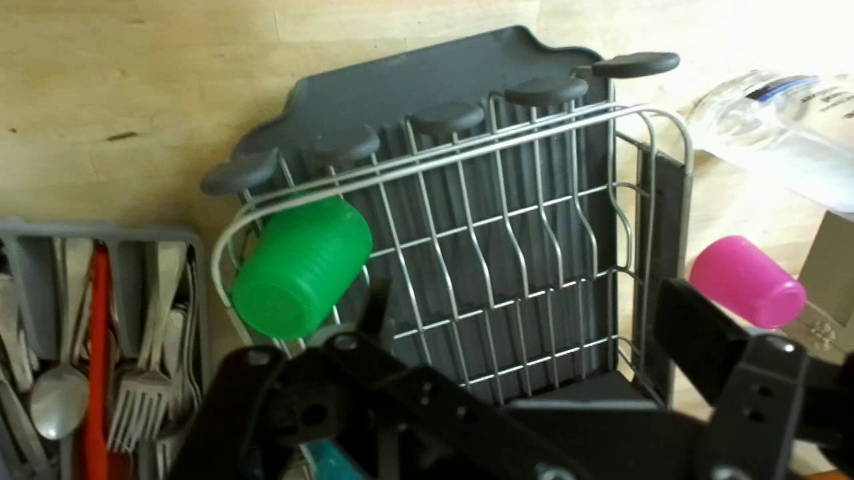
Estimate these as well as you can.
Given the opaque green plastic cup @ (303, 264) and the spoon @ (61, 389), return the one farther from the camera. The spoon.
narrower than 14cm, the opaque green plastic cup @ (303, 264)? Yes.
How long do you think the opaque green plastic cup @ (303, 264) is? 10cm.
